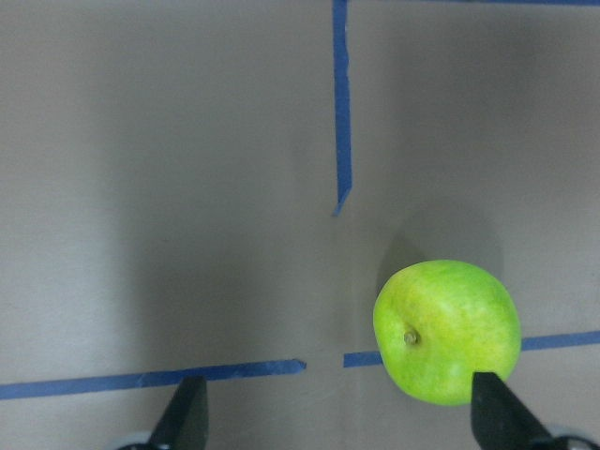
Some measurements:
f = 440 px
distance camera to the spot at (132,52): 10.6 inches
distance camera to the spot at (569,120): 12.4 inches
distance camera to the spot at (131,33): 10.5 inches
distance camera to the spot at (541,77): 12.1 inches
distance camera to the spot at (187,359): 11.9 inches
